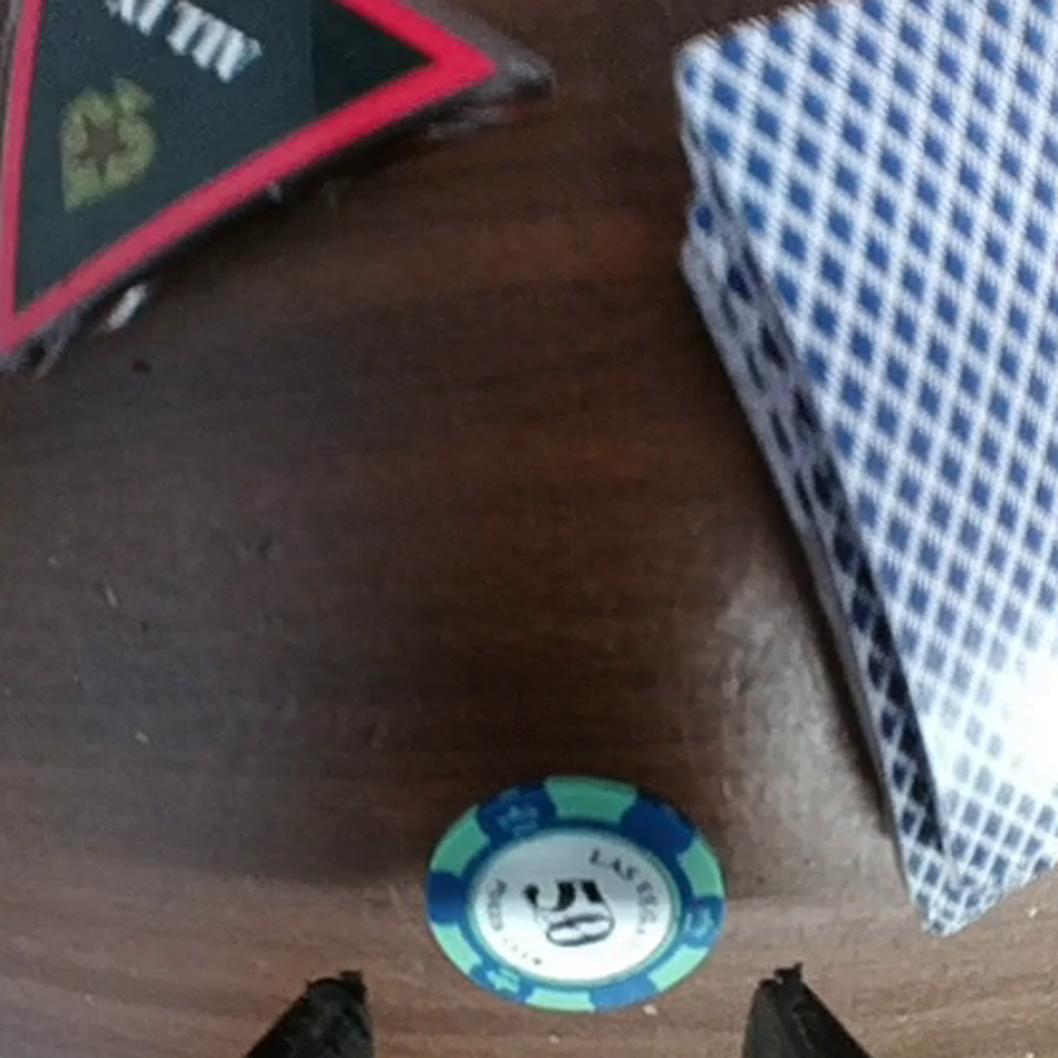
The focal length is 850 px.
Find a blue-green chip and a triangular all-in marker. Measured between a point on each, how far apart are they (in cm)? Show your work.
Blue-green chip: at (571, 890), depth ≈ 10.6 cm
Triangular all-in marker: at (185, 87), depth ≈ 6.8 cm
Gap across the image ≈ 9.7 cm
Depth gap = 10.6 − 6.8 = 3.8 cm
Total distance = √(gap across the image² + depth gap²) = √(9.7² + 3.8²) = 10.4 cm
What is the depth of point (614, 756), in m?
0.102
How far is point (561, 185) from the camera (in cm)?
8.0
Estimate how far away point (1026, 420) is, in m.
0.062
